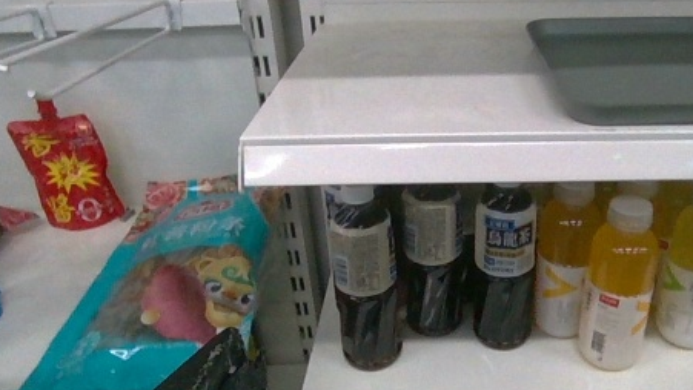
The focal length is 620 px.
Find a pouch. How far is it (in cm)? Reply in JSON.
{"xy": [68, 166], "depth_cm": 77.6}
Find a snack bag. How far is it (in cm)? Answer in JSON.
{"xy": [157, 298], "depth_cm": 60.9}
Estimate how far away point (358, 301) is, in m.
0.612
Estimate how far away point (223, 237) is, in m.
0.697
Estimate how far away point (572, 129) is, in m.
0.452
